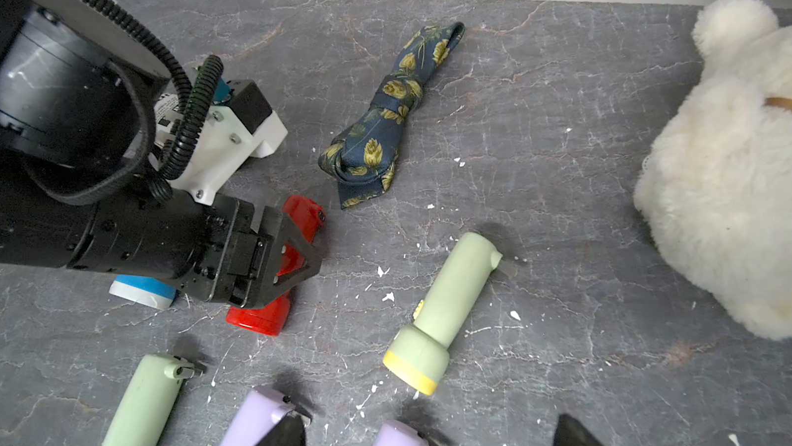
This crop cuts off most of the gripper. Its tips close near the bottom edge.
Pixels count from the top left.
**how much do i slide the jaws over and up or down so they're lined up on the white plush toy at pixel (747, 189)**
It needs 17.1 centimeters to the right and 3.0 centimeters up.

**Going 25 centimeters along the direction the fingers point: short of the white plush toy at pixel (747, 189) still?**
No.

